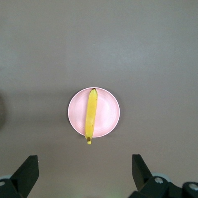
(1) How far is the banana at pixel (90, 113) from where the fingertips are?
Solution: 43.3 centimeters
